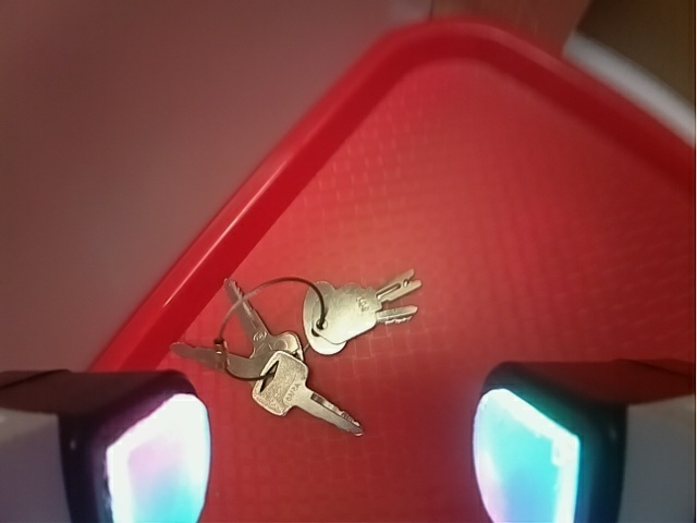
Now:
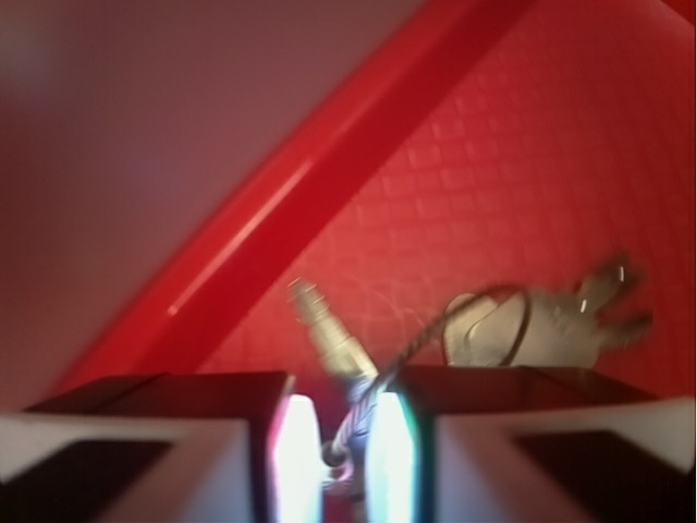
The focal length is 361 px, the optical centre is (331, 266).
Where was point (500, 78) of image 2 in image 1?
[373, 132]
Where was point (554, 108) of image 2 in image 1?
[403, 151]
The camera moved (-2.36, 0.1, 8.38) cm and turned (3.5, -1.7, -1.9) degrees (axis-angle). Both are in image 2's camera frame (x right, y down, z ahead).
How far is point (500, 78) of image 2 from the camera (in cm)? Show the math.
Match in image 1: (373, 132)
Lens distortion: too large to triangulate
Depth ≈ 11.1 cm
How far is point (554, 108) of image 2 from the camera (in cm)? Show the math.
Match in image 1: (403, 151)
Lens distortion: too large to triangulate
Depth ≈ 10.6 cm
